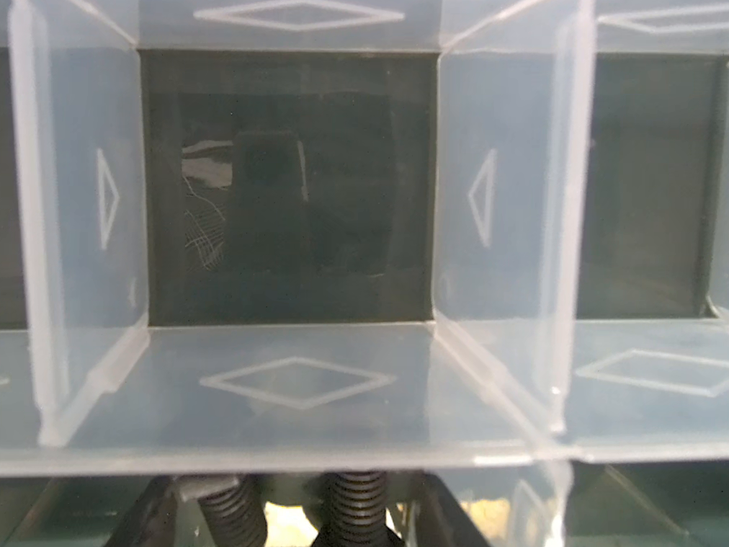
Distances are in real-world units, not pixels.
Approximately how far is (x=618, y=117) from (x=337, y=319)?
83 mm

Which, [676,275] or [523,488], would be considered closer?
[523,488]

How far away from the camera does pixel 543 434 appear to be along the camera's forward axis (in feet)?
0.253

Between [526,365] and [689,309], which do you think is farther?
[689,309]

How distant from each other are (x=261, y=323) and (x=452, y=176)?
0.183 feet

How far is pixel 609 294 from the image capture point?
13.7 centimetres

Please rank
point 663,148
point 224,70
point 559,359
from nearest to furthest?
point 559,359
point 224,70
point 663,148

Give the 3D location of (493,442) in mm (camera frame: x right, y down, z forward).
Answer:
(18, 22, 75)

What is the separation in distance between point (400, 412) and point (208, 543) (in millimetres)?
80

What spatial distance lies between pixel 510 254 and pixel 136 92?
84mm

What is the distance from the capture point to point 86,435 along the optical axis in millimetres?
68

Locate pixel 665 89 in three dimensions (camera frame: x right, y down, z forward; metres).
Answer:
(0.072, -0.042, 0.128)

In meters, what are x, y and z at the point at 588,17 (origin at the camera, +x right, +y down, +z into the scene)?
(0.028, -0.031, 0.066)

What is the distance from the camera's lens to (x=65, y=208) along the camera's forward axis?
0.218 feet

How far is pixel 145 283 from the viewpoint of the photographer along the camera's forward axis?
109 mm

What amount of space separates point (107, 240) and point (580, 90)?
0.079 m

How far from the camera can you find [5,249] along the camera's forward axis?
0.106 m

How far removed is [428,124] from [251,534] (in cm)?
10.1

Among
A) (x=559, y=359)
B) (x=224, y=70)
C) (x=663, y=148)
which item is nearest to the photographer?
(x=559, y=359)

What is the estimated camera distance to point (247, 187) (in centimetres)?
11.3

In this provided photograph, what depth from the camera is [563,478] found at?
0.253 ft

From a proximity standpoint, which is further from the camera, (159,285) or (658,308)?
(658,308)

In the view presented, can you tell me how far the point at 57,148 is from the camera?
6.3 cm
